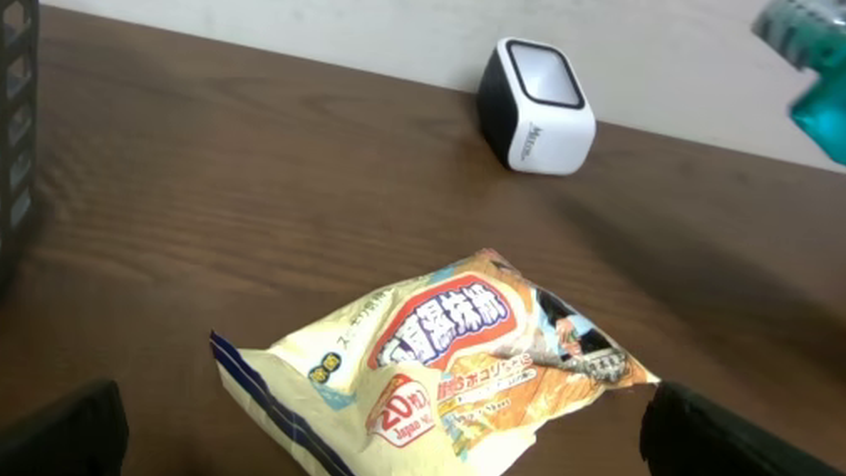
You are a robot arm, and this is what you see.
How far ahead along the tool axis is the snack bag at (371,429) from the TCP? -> 9.4 centimetres
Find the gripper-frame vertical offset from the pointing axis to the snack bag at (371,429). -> down 10.7 centimetres
